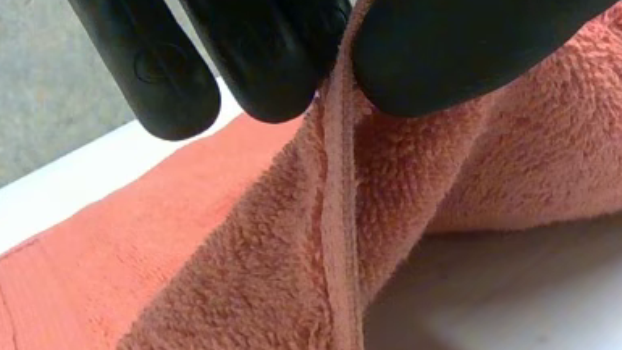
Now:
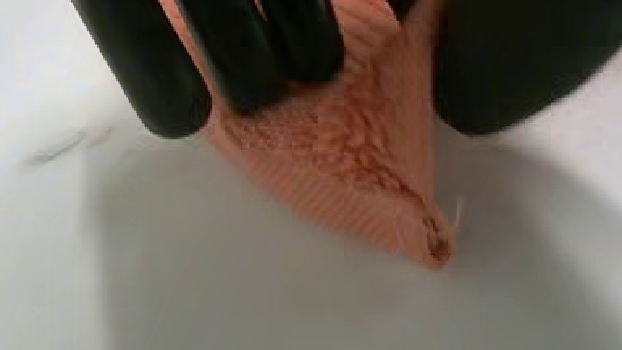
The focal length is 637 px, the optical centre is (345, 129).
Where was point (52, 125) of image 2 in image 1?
out of view
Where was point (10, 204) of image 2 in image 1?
out of view
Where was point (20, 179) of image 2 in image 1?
out of view
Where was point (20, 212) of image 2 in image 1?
out of view
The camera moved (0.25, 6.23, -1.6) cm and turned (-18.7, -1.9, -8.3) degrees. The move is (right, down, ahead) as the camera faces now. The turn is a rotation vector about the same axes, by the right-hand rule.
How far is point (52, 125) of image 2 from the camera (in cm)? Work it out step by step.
Match in image 1: out of view, so can't triangulate
Estimated depth ≈ 18.8 cm
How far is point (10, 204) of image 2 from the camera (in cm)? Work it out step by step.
Match in image 1: out of view, so can't triangulate
Estimated depth ≈ 16.1 cm
